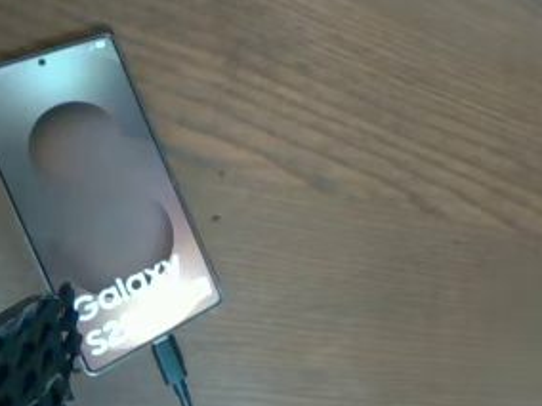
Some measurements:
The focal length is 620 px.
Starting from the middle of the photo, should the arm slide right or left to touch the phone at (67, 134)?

Left.

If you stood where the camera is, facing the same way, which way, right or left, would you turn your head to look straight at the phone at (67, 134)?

Left.

